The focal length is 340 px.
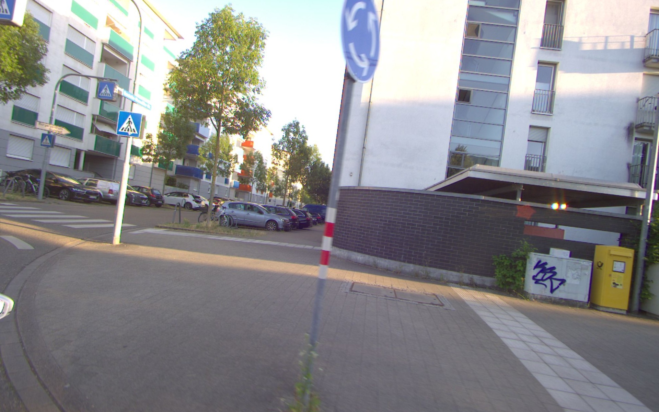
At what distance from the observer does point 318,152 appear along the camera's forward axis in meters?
39.0

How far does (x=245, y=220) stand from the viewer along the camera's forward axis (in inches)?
721

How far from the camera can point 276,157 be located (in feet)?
94.4

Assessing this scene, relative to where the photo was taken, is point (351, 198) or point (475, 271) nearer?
point (475, 271)

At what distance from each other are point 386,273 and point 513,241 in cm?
293

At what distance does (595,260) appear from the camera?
7.25 m

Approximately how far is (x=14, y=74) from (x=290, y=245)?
1397 cm

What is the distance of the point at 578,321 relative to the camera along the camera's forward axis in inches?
231

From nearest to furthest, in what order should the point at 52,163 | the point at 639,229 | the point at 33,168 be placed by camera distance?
the point at 639,229 → the point at 33,168 → the point at 52,163

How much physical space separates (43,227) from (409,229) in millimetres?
10574

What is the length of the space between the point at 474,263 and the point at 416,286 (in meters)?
1.58

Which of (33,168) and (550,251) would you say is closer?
(550,251)

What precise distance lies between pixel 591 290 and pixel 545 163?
9.25 meters

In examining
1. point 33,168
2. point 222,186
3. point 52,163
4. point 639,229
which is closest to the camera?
point 639,229

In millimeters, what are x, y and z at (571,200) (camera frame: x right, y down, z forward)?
(6266, -377, 8829)

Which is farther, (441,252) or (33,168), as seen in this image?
(33,168)

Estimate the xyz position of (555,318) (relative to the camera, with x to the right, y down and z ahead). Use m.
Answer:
(3.90, 1.73, 5.88)

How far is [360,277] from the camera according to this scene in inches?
289

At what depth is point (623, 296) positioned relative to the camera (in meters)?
6.87

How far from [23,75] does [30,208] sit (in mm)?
5937

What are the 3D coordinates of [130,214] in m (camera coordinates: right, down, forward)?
(-11.20, -0.03, 18.92)

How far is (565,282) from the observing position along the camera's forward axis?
702cm

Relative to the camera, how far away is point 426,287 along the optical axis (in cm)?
709
